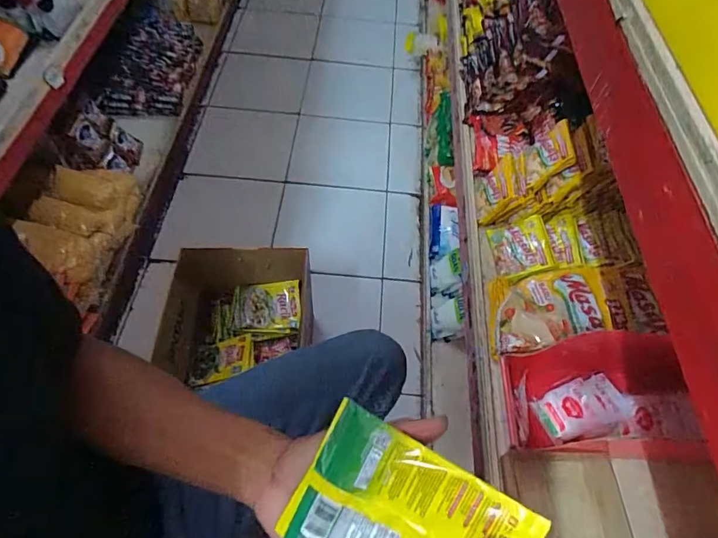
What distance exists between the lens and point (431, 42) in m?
1.578

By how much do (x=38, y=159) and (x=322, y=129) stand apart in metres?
0.814

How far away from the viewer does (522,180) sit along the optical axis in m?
0.648

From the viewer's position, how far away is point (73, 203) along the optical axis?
1.052 m

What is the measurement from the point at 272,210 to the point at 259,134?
1.361ft

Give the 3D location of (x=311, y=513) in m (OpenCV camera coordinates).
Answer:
(-0.031, 0.161, 0.308)

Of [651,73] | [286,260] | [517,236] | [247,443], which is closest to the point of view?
[651,73]

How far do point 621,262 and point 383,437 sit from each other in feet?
1.577

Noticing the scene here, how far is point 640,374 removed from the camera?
0.543 meters

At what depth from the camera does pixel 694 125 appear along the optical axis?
22.4cm

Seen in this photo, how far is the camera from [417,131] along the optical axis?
151.7cm

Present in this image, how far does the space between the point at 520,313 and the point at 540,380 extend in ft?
0.286

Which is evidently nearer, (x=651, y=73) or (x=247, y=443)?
(x=651, y=73)

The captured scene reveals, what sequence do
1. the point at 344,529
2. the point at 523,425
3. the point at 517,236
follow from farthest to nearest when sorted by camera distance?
the point at 517,236
the point at 523,425
the point at 344,529

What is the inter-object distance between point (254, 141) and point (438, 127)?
28.46 inches

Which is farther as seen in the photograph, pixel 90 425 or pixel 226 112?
pixel 226 112

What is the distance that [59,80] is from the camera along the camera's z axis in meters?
0.843

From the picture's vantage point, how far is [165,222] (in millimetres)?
1271

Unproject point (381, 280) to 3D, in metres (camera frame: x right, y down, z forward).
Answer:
(0.058, 0.030, 1.196)

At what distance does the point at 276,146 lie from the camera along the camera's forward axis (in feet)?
5.460

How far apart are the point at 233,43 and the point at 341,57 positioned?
1.265 ft

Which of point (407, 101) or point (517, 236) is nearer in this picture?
point (517, 236)

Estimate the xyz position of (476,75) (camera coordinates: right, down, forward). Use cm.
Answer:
(20.5, -33.7, 80.1)
